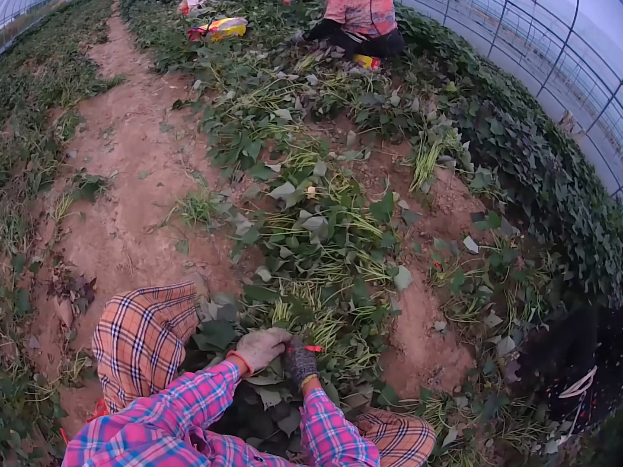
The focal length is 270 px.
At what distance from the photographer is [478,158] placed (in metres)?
1.166

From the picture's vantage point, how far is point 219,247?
0.881 m

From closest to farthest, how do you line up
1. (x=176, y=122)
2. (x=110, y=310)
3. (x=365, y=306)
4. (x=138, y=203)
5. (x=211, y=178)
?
(x=110, y=310), (x=365, y=306), (x=138, y=203), (x=211, y=178), (x=176, y=122)

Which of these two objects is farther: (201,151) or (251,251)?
(201,151)

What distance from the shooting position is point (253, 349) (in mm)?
503

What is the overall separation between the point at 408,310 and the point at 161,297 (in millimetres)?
673

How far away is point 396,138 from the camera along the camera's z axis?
1.083 m

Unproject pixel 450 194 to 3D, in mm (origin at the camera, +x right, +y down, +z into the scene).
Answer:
(579, -155, 982)

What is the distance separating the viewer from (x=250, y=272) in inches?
34.75

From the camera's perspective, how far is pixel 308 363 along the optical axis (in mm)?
526

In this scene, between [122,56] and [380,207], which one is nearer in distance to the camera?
[380,207]

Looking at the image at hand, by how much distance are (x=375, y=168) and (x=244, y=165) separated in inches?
22.34

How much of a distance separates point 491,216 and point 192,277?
41.40 inches

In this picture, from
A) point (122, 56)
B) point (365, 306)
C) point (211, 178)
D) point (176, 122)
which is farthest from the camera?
point (122, 56)

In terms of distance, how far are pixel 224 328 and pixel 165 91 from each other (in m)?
1.494

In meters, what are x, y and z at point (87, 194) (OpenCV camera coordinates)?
(-0.911, -0.160, 0.788)

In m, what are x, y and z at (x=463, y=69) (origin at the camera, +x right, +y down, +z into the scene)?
(1.152, -1.182, 1.431)

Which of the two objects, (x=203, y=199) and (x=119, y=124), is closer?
(x=203, y=199)

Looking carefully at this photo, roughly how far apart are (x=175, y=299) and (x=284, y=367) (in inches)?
11.63

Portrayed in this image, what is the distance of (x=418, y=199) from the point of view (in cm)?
104.4

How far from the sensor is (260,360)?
49.5 centimetres

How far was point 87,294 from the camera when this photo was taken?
0.595m

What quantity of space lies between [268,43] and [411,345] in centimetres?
185.7
